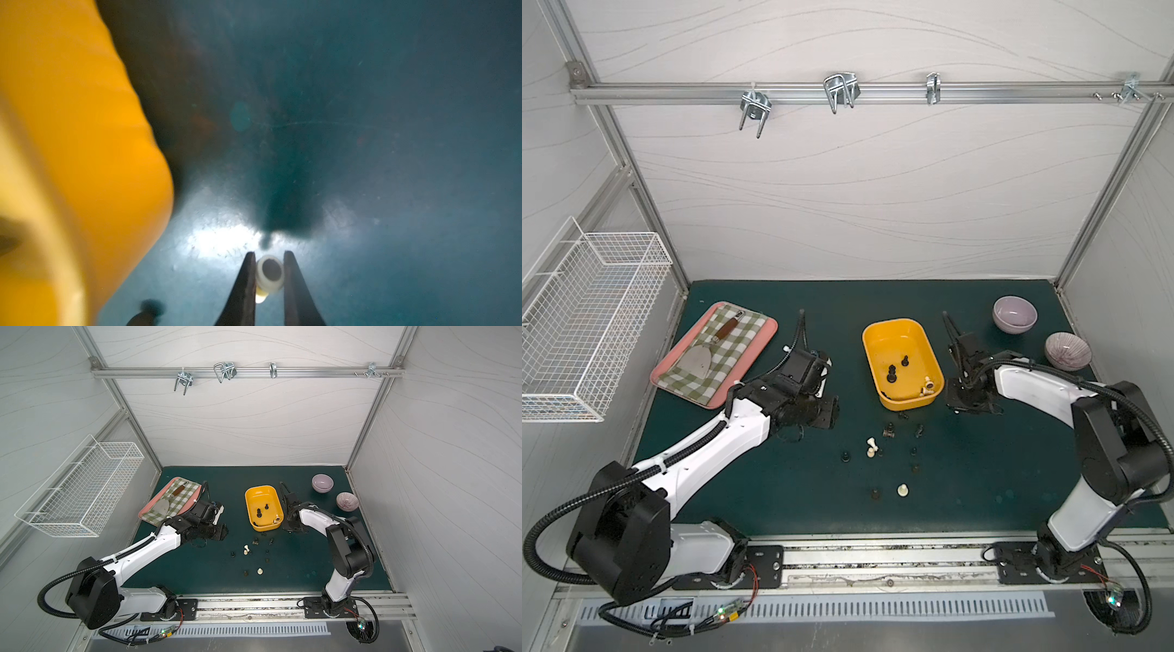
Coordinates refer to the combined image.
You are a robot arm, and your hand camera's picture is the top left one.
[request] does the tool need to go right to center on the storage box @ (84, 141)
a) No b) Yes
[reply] a
